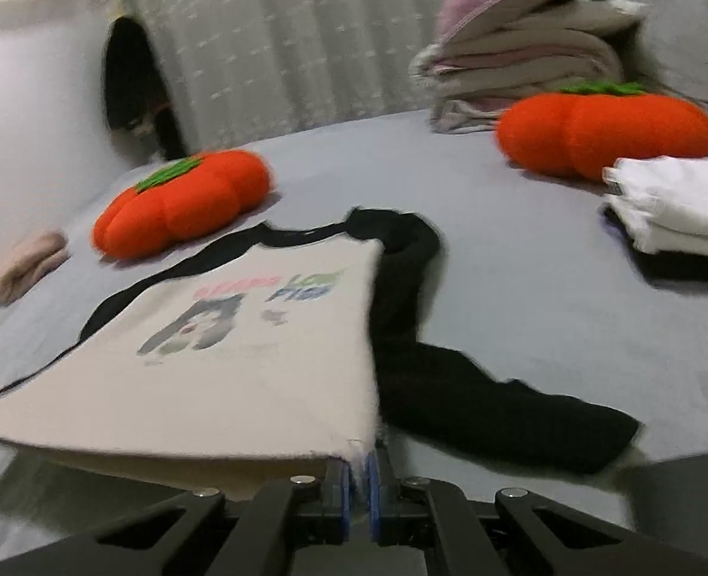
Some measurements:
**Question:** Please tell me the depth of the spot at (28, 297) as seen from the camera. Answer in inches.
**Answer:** Roughly 31.3 in.

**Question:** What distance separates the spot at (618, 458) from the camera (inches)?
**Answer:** Roughly 8.4 in.

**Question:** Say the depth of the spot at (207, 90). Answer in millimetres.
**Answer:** Roughly 2664 mm.

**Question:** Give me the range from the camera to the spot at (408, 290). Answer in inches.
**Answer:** Roughly 16.2 in.

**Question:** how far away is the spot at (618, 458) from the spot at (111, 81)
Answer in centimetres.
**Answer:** Roughly 317.3 cm.

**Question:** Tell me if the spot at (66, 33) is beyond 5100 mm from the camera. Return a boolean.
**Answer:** False

